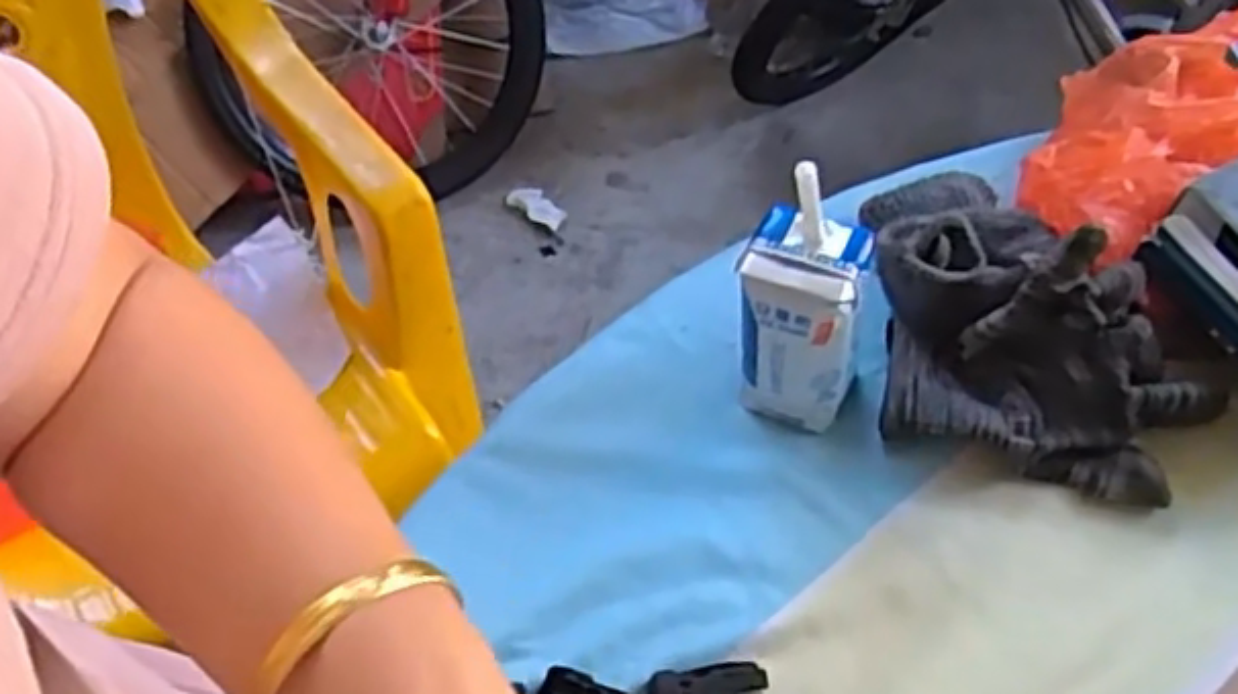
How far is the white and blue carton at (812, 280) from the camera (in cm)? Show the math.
Edge pixels: (812, 160), (773, 418)
Actual size ≈ 11.6 cm
Apparent size = √((812 - 773)² + (418 - 160)²) = 261 px
Focal length ≈ 1190 px
Distance from the camera = focal length · actual size / apparent size = 1190 · 11.6 / 261 = 52.9 cm
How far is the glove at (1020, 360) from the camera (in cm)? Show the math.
Edge pixels: (885, 388), (1227, 388)
Actual size ≈ 15.8 cm
Apparent size = 1227 - 885 = 342 px
Distance from the camera = focal length · actual size / apparent size = 1190 · 15.8 / 342 = 55.0 cm
